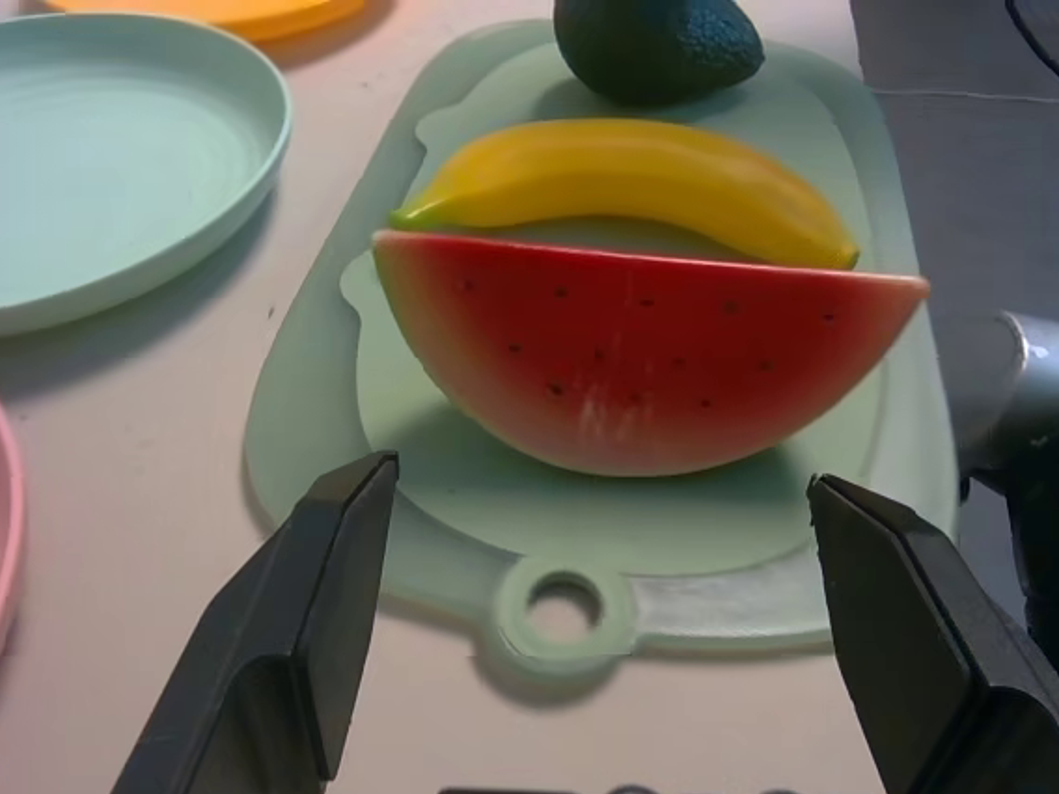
[INFO] closer one (the avocado at (636, 51), the banana at (694, 177)): the banana
[INFO] closest to lens, the mint green plate at (118, 140) or the watermelon at (606, 362): the watermelon
[INFO] the watermelon at (606, 362) len: 11 centimetres
[INFO] straight-line distance the avocado at (636, 51) to the banana at (694, 177): 9 centimetres
